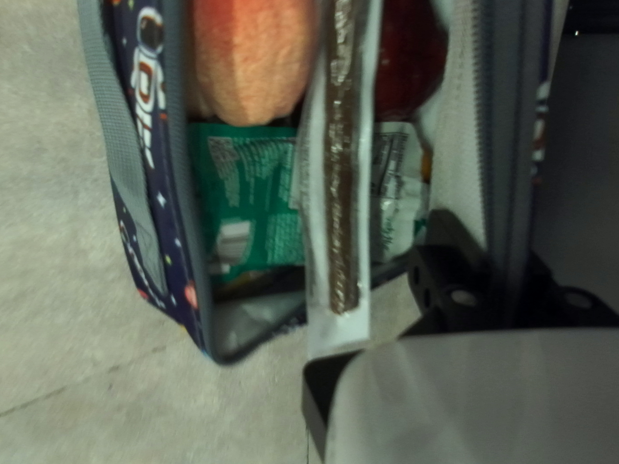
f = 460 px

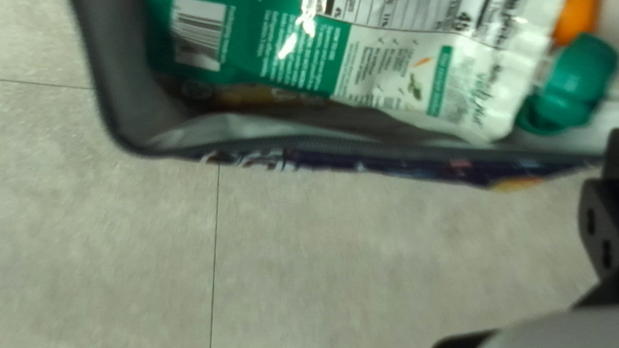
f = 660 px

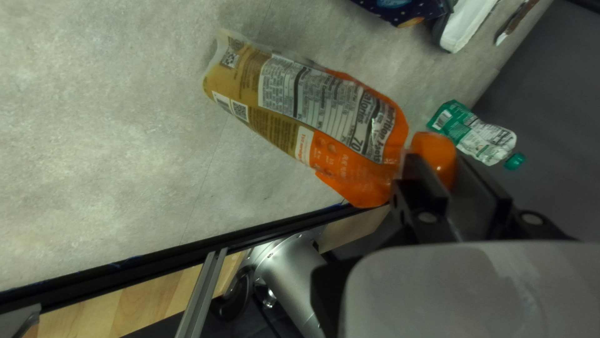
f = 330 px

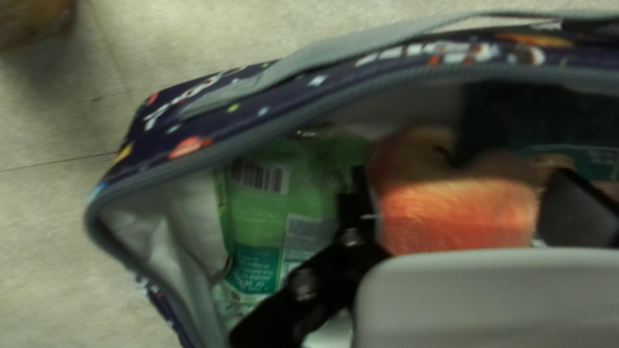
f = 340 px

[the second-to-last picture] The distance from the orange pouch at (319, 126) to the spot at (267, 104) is 0.04 m.
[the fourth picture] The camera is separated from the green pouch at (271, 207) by 0.16 m.
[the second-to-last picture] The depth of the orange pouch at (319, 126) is 0.17 m.
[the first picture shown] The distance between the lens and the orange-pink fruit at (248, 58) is 0.15 m.
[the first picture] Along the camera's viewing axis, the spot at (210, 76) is 0.15 m out.
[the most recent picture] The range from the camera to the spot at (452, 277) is 0.08 m.
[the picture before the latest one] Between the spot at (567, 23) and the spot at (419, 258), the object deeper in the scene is the spot at (567, 23).
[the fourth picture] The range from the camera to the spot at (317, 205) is 0.17 m.
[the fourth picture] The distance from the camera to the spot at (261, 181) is 0.16 m.
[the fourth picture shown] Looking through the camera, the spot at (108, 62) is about 0.16 m away.
